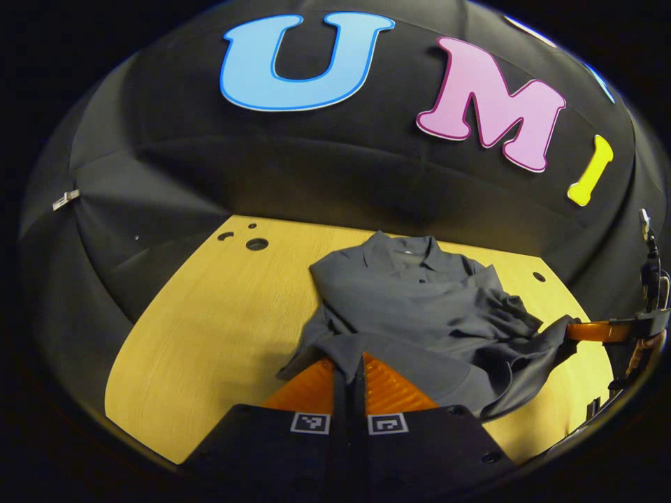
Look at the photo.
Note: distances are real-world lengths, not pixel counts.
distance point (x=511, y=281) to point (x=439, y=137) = 45.5 centimetres.
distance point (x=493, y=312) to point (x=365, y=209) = 39.1 centimetres.
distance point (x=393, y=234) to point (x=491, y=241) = 31.4 centimetres.
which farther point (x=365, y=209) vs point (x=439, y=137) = Point (x=365, y=209).
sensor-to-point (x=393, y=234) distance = 58.8 centimetres.
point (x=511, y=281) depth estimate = 46.1 centimetres.
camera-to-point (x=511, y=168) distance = 35.9 centimetres.
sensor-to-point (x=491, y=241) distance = 55.9 centimetres.
